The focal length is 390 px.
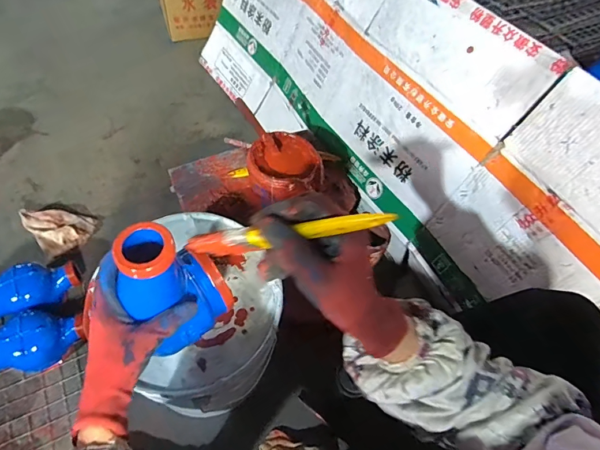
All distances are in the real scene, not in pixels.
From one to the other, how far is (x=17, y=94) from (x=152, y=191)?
0.677 m

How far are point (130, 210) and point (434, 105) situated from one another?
80.2 centimetres

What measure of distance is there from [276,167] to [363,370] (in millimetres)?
543

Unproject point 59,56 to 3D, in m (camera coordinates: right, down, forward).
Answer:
(-0.878, -0.616, 1.350)

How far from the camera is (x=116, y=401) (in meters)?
0.360

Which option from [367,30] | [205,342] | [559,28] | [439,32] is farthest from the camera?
[559,28]

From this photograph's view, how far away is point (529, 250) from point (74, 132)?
1.297 meters

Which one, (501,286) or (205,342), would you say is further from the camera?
(501,286)

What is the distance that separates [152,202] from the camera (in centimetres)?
105.0

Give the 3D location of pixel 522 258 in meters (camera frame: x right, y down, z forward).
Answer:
(0.383, 0.057, 0.701)

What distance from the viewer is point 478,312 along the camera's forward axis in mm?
674

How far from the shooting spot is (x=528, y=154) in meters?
0.667

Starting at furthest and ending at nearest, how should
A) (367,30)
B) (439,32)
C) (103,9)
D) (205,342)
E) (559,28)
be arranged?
(103,9) → (559,28) → (367,30) → (439,32) → (205,342)

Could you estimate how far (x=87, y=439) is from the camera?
0.336 metres

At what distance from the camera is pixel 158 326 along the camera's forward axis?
393mm

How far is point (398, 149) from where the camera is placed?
0.865m

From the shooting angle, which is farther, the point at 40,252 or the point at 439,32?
the point at 40,252

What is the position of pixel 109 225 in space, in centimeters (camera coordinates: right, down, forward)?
(-52.0, 0.2, 101.8)

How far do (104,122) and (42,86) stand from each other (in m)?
0.281

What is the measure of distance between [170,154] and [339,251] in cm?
98.7

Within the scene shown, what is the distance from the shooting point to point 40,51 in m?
1.349

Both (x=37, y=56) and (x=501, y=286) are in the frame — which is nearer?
(x=501, y=286)

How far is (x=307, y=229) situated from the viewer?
295mm
